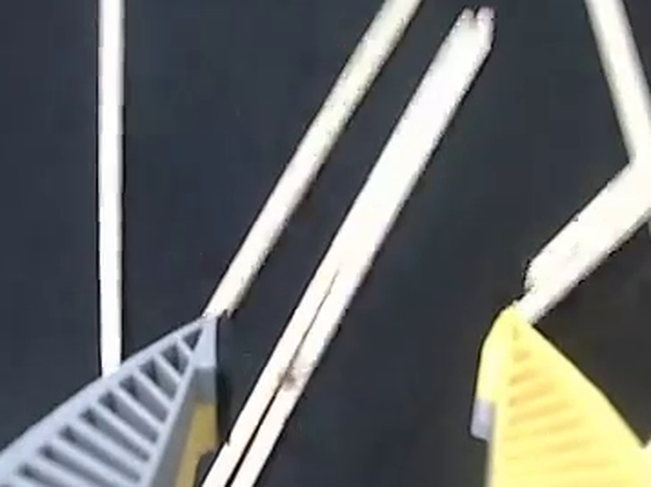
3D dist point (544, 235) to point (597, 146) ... 1.3 inches
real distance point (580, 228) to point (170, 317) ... 5.2 inches
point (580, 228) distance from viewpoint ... 10.1 inches
